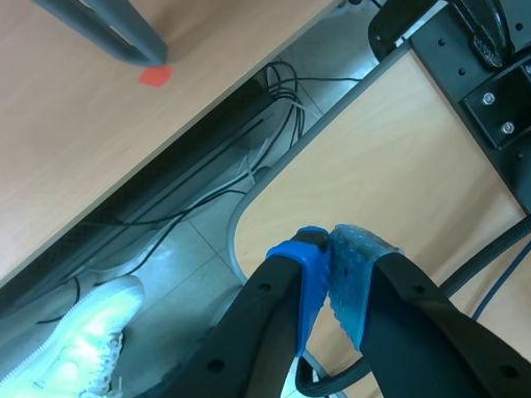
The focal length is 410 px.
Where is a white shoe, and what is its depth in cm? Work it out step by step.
Pixel: (63, 379)
Edges: (54, 329), (120, 396)
Size in the image = sqrt((120 - 54)**2 + (396 - 329)**2) = 94 px
Physical size ~ 13.5 cm
Distance = focal length * physical size / size in the image = 410 * 13.5 / 94 = 58.9 cm
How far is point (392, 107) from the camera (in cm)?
35.2
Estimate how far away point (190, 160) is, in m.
0.527
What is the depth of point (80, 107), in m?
0.356
